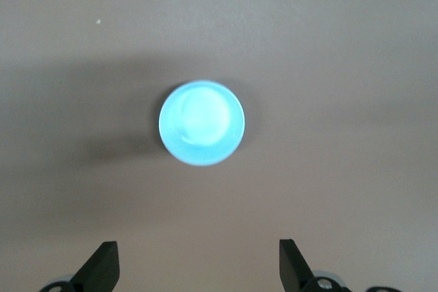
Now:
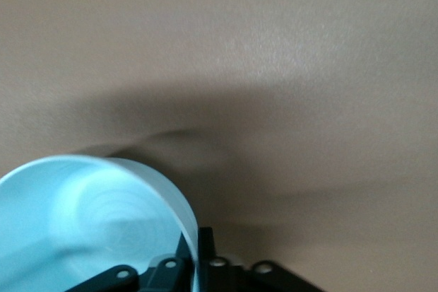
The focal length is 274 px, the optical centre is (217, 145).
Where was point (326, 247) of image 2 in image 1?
[271, 117]
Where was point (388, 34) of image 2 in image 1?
[299, 41]
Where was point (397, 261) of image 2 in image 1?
[294, 124]
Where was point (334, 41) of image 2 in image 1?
[282, 40]
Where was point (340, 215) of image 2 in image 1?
[277, 105]
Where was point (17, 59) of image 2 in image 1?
[162, 29]
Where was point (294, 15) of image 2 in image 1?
[270, 29]
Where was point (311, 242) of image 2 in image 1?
[266, 115]
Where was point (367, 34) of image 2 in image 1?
[293, 40]
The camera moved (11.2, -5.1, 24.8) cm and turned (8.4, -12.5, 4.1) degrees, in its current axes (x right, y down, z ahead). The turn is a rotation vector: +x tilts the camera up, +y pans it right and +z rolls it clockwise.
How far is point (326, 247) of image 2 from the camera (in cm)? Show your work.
Match in image 1: (271, 117)
Lens distortion: small
Corrected for the turn = (271, 117) rotated by (-8.4, 12.5, -4.1) degrees = (336, 151)
Parallax in y = 151 - 247 = -96 px
Pixels from centre = 151 - 145 = 6 px
Depth = (focal length * move down - pixels from centre * move ahead) / parallax = (274 * (-5.1) - 6 * 24.8) / (-96) = (-1397.4 - 148.8) / (-96) = -1546.2 / (-96) = 16.1 cm
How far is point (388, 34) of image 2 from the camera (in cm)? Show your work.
Match in image 1: (299, 41)
Lens distortion: small
Corrected for the turn = (299, 41) rotated by (-8.4, 12.5, -4.1) degrees = (357, 70)
Parallax in y = 70 - 34 = 36 px
Pixels from centre = 70 - 145 = -75 px
Depth = (focal length * move down - pixels from centre * move ahead) / parallax = (274 * (-5.1) - (-75) * 24.8) / 36 = (-1397.4 - (-1860)) / 36 = 462.6 / 36 = 12.9 cm
